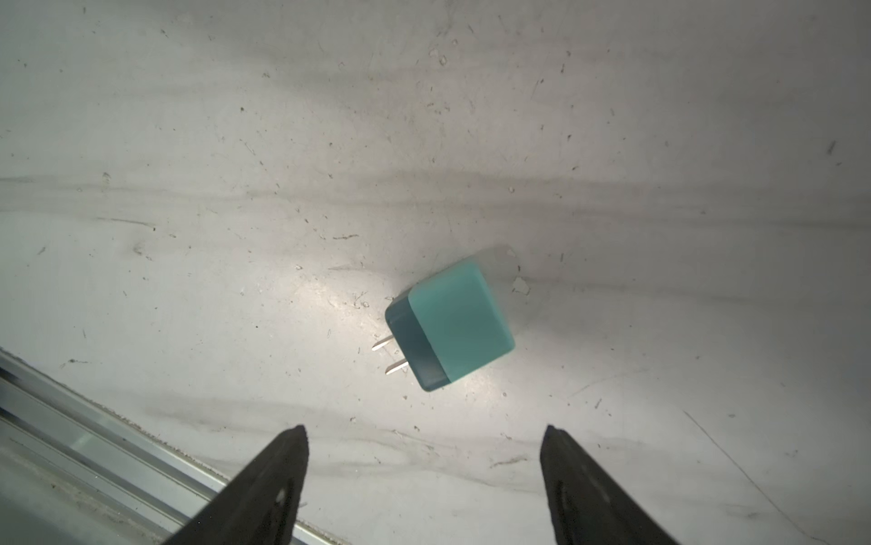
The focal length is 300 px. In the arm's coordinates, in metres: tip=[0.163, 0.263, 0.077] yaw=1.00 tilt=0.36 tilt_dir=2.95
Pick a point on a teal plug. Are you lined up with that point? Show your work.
Teal plug: pixel (449, 326)
Going straight down, the gripper lands at: (438, 387)
Error right in the image ≈ 0.004 m
Error up in the image ≈ 0.025 m
Image right, in the arm's axes = (cos(yaw), sin(yaw)) = (cos(1.00), sin(1.00)) = (0.540, 0.841)
Image up, in the arm's axes = (-sin(yaw), cos(yaw)) = (-0.841, 0.540)
Move = error right × image right + error up × image up = 0.004 × (0.540, 0.841) + 0.025 × (-0.841, 0.540) = (-0.019, 0.017) m
Goal = tip + move = (0.163, 0.263) + (-0.019, 0.017) = (0.144, 0.280) m
Distance to move = √((-0.019)² + 0.017²) = 0.025 m
Lined up (within 0.02 m)? 0.025 ≥ 0.02, so no
